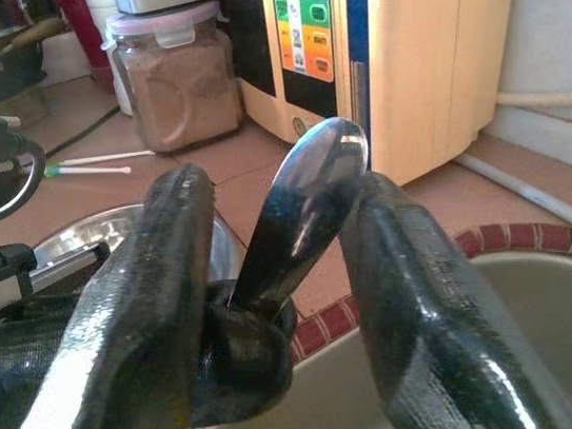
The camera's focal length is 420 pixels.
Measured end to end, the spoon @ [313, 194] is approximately 0.046 metres.
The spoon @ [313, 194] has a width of 0.016 metres.
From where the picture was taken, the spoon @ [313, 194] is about 0.080 metres away.
